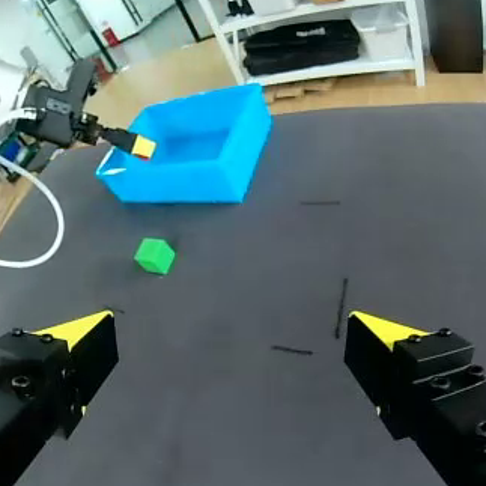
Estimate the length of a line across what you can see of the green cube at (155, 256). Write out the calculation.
Real size ≈ 4.8 cm
Opposite edges: (134, 256), (175, 256)
Apparent size = 175 − 134 = 41 px
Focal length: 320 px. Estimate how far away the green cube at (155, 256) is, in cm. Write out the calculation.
Depth = focal length × real size / apparent size = 320 × 4.8 / 41 = 37.5 cm
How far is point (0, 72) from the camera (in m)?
0.260
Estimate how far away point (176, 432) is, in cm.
23.3
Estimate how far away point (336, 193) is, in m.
0.347
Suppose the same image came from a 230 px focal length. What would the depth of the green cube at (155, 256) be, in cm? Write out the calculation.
Depth = focal length × real size / apparent size = 230 × 4.8 / 41 = 26.9 cm
